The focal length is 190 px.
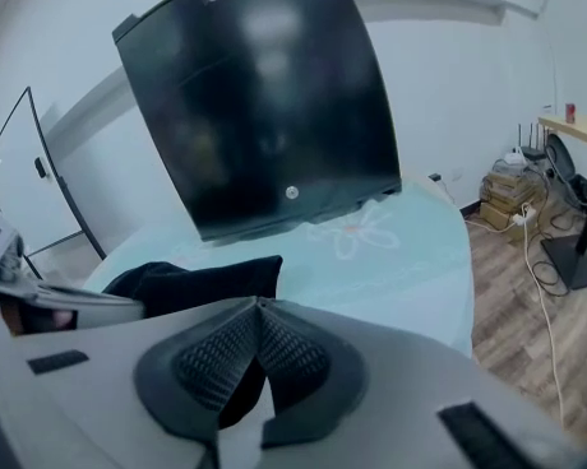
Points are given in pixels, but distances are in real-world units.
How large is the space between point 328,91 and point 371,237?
0.739 feet

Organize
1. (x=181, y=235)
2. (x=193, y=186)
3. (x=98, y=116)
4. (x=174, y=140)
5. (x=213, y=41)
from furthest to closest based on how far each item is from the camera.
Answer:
(x=98, y=116)
(x=181, y=235)
(x=193, y=186)
(x=174, y=140)
(x=213, y=41)

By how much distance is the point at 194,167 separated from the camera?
279 millimetres

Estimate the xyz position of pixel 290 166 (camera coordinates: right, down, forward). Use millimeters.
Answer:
(-3, -108, 292)

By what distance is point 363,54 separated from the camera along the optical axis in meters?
0.213

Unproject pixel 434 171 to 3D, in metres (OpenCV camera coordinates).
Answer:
(0.862, -0.343, 1.023)

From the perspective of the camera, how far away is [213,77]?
0.205 m

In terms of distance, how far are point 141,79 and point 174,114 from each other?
91 millimetres

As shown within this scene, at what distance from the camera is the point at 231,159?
0.277 metres

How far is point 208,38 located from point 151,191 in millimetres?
997

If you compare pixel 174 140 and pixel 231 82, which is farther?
pixel 174 140

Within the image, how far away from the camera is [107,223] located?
95.7cm

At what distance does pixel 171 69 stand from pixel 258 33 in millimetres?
144

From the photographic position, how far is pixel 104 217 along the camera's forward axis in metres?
0.929

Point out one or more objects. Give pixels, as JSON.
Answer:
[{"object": "bag", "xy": [198, 279]}]

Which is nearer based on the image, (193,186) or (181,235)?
(193,186)

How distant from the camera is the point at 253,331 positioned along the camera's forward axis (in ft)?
0.336

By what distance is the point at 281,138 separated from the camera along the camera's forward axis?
0.267 meters
